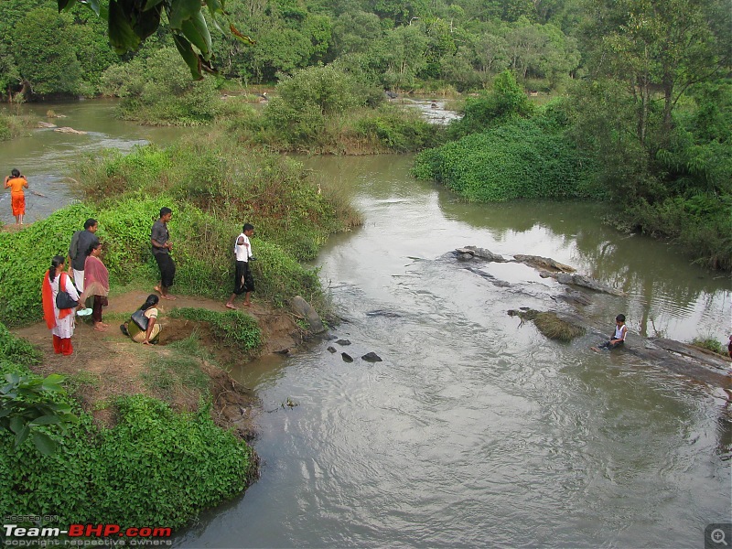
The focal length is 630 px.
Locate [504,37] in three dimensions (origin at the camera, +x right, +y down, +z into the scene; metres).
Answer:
(10.95, -18.69, 49.41)

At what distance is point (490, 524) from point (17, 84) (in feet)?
127

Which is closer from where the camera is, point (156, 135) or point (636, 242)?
point (636, 242)

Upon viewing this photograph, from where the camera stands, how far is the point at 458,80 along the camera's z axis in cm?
4659

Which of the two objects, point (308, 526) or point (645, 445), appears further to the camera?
point (645, 445)

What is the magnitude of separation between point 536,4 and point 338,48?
87.0ft

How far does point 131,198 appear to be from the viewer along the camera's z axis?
41.7 ft

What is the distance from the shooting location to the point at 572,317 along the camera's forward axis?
1191cm

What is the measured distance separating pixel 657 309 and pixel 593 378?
3.94 metres

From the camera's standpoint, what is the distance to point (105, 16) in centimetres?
215

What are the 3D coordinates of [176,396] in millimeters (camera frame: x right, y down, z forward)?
(-2162, 1391, 7121)

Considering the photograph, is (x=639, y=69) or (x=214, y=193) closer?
(x=214, y=193)

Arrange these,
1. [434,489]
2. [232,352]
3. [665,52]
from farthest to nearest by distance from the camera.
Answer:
[665,52] > [232,352] > [434,489]

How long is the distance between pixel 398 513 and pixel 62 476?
3.44 meters

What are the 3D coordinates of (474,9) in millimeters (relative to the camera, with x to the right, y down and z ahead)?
(11205, -27375, 64625)

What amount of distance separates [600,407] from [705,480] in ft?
5.75

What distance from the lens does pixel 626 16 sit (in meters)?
17.6

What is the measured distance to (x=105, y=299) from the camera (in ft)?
28.7

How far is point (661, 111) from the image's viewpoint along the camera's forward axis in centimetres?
1892

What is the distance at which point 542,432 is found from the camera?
8391mm

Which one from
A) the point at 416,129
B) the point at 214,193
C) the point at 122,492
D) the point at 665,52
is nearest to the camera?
the point at 122,492

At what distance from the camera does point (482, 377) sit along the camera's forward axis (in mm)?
9766

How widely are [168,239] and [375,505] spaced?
558 cm
